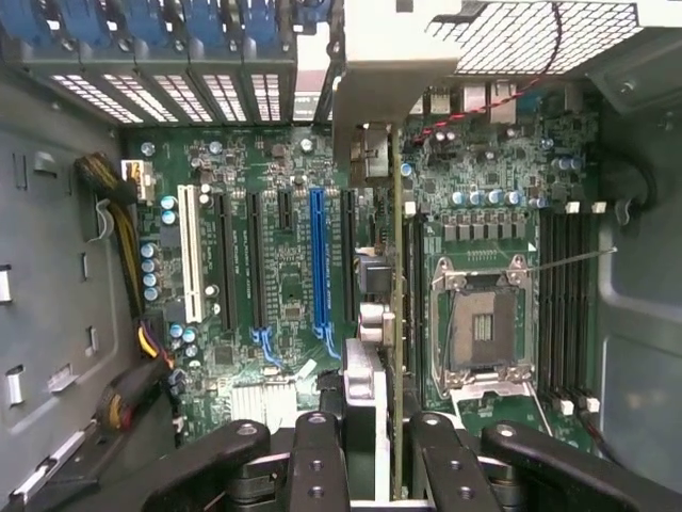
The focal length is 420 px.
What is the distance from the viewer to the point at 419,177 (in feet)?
0.940

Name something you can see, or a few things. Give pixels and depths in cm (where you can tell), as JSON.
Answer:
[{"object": "open computer case", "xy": [53, 267], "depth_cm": 18.4}, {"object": "gpu", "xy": [396, 319]}, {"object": "motherboard", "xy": [481, 180], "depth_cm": 29.2}]

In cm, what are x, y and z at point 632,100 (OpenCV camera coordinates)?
(16.6, -9.1, 23.5)

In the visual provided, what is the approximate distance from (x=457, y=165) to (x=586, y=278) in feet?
0.422

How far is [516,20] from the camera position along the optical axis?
174 mm

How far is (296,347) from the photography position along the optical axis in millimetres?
286

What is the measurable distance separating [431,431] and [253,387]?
0.201 meters

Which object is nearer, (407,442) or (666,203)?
(407,442)

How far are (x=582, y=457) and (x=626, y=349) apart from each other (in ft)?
0.819

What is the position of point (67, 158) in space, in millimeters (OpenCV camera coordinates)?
(-131, -49, 200)

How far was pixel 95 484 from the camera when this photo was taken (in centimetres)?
16.5

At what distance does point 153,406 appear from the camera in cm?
23.5

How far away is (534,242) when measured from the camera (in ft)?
0.987

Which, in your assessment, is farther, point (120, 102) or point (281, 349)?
point (281, 349)

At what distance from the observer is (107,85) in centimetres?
18.3

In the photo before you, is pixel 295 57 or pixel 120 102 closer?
pixel 295 57

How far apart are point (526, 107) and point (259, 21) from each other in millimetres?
211

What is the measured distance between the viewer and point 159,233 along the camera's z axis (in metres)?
0.267
